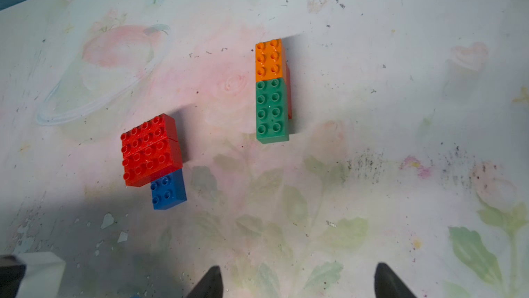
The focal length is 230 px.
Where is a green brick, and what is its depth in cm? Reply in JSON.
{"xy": [271, 90], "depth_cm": 26.0}
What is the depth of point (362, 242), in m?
0.235
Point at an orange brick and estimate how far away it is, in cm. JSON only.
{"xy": [269, 52], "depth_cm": 27.3}
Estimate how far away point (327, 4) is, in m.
0.320
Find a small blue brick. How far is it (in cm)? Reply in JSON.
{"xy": [167, 188], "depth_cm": 28.3}
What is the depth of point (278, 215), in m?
0.262
